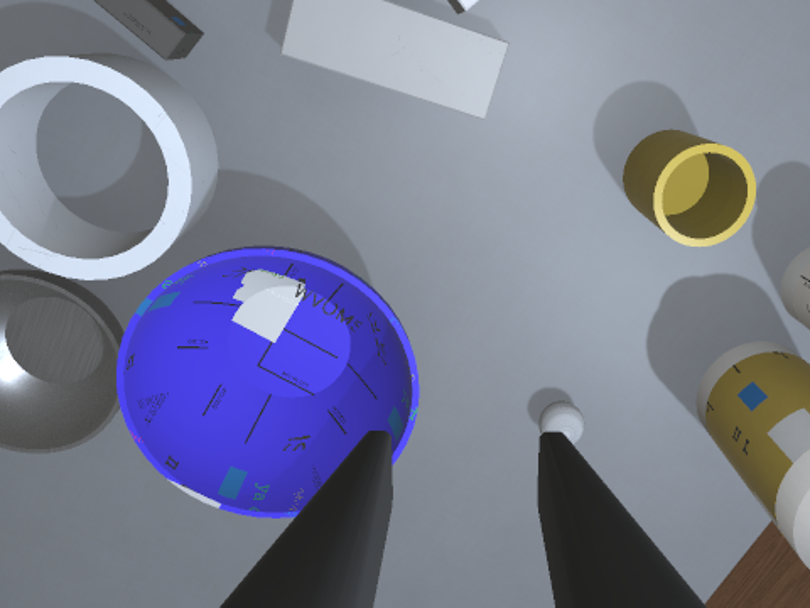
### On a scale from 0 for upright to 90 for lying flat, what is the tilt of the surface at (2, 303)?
53 deg

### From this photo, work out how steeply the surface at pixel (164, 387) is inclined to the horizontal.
62 deg

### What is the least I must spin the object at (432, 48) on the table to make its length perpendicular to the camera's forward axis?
16 deg

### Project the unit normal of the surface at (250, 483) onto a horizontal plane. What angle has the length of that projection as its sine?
70 deg

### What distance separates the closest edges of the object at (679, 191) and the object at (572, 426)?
109 mm

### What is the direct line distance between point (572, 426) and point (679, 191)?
135 mm

